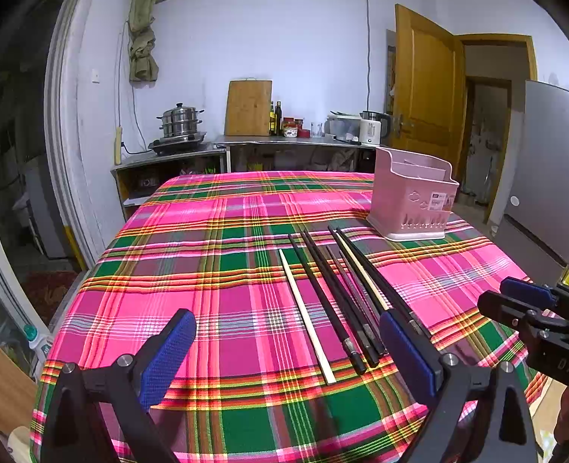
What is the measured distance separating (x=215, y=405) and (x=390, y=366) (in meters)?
0.15

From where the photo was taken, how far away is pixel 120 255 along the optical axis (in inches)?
11.59

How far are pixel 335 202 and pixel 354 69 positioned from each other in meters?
1.69

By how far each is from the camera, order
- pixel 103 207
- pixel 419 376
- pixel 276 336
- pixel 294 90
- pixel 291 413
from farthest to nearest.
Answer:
pixel 294 90 > pixel 103 207 > pixel 276 336 > pixel 291 413 > pixel 419 376

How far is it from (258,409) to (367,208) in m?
0.43

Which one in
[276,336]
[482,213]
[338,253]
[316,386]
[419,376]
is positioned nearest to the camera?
[419,376]

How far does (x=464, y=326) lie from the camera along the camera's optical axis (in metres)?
0.19

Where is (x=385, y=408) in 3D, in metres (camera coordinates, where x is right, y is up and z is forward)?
(0.079, -0.138, 0.129)

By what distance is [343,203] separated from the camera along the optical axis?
1.562 ft

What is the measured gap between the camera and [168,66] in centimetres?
125.2

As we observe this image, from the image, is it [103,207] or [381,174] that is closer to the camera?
[381,174]

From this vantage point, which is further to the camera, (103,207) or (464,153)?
(464,153)

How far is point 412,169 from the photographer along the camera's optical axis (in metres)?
0.35

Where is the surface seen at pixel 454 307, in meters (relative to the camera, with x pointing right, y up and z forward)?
(0.209, -0.091, 0.218)

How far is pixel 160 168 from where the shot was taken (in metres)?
1.34

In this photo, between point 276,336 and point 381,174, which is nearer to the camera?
point 276,336

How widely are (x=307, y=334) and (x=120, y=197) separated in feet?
4.94

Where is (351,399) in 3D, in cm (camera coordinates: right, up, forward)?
(5.2, -13.1, 14.1)

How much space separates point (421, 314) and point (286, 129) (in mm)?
1587

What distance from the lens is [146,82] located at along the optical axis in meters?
1.26

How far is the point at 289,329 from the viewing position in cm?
20.7

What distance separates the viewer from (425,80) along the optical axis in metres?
1.25

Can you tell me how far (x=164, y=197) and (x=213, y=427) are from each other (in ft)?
1.67
